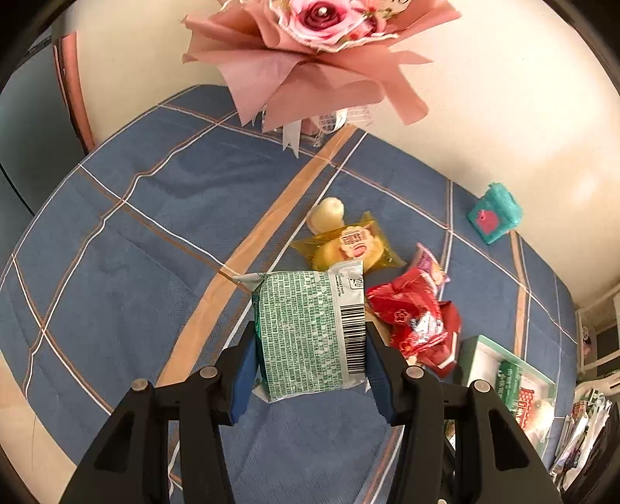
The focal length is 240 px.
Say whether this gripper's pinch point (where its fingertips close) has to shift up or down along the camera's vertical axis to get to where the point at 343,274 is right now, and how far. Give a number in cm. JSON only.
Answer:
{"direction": "up", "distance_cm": 3.1}

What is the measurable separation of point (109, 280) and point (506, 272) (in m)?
0.60

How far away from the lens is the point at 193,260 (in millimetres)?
229

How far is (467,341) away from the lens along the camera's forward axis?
9.47 inches

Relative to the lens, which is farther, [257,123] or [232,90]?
[257,123]

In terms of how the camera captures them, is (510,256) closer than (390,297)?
No

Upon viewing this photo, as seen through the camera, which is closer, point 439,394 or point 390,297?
point 439,394

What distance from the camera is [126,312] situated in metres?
0.19

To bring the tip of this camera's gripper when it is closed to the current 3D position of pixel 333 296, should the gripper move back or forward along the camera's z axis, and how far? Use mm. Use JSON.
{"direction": "back", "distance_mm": 20}

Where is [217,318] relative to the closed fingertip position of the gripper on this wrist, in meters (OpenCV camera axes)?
(-0.087, 0.014, 0.080)

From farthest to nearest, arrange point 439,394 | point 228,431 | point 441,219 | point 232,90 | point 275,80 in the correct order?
point 441,219, point 275,80, point 232,90, point 228,431, point 439,394

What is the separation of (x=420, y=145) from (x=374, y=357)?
0.45m

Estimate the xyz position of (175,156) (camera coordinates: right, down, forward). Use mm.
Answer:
(-203, -167, 293)

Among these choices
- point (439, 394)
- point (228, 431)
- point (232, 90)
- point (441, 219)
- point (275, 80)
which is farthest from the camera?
point (441, 219)

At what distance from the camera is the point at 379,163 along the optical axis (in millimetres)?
367

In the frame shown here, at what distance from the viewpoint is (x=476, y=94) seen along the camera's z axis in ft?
0.82

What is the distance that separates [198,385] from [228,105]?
0.50 meters

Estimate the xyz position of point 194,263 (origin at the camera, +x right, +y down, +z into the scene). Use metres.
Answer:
(-0.119, -0.003, 0.227)

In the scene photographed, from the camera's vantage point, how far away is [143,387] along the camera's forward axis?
0.06 metres

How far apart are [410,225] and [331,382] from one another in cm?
27.2

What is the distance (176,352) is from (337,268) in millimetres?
172

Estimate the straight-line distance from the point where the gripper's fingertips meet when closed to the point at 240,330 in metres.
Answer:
0.11

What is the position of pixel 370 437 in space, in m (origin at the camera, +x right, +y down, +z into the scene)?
(0.061, 0.168, 0.185)

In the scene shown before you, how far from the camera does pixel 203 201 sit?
0.869 ft

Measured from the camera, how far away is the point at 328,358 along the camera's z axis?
0.339 ft

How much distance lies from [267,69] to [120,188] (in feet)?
0.84

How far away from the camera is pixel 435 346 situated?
0.21m
